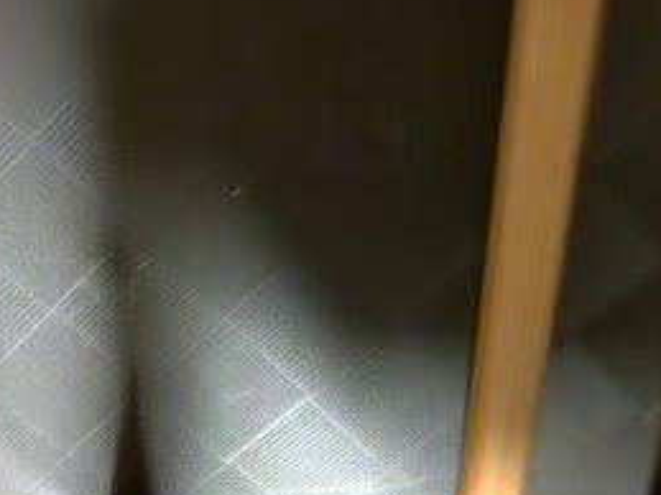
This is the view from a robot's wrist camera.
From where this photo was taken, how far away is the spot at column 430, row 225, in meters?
0.082 meters
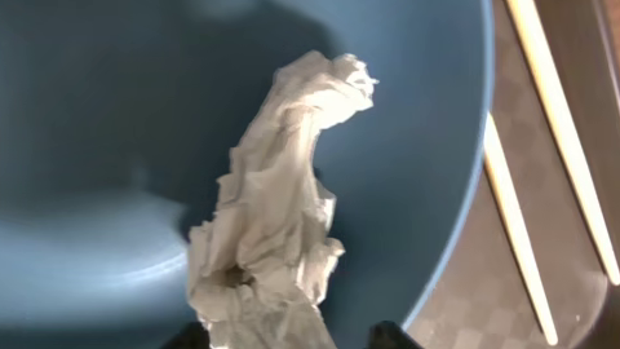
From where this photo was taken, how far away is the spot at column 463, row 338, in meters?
0.180 meters
